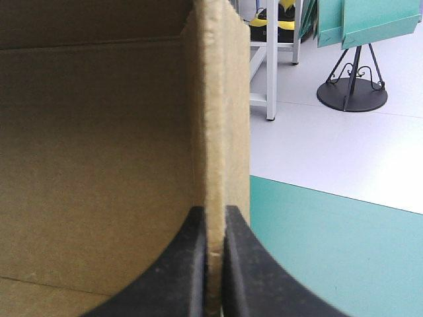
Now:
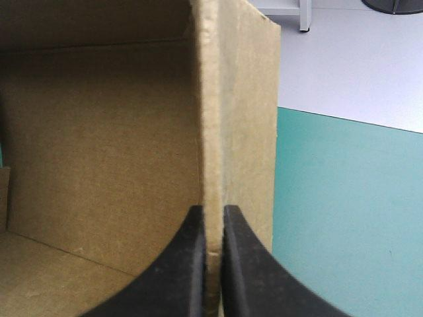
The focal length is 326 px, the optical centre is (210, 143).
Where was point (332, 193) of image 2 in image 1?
[292, 242]
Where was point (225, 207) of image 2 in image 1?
moved
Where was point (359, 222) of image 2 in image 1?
[313, 265]
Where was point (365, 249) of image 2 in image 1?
[317, 285]
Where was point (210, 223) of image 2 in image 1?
moved
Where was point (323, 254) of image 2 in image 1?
hidden
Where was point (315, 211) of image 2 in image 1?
[279, 256]
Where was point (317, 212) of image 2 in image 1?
[281, 257]
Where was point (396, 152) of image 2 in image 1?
[339, 213]
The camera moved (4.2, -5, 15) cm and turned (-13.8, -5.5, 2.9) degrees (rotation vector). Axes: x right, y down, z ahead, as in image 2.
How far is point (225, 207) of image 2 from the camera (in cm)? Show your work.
In image 1: it moved, so can't triangulate
Depth by eye ≈ 11.4 cm
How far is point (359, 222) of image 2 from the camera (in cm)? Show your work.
In image 1: (313, 265)
Lens distortion: small
Corrected for the turn = (313, 265) rotated by (13.8, 5.5, -2.9) degrees = (346, 178)
Disparity in y = 178 - 222 = -44 px
Pixels from centre = 178 - 143 = 35 px
Depth = (focal length × move down - pixels from centre × move ahead) / disparity = (326 × (-5) - 35 × 15) / (-44) = (-1630 - 525) / (-44) = -2155 / (-44) = 49.0 cm
